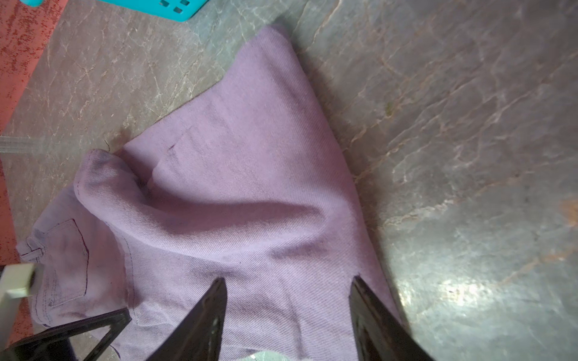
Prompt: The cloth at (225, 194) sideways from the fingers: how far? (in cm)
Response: 5.1 centimetres to the left.

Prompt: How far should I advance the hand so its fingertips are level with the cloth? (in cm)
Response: 8.4 centimetres forward.

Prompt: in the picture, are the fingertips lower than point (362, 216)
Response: Yes.

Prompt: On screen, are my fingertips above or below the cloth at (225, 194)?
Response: Below.

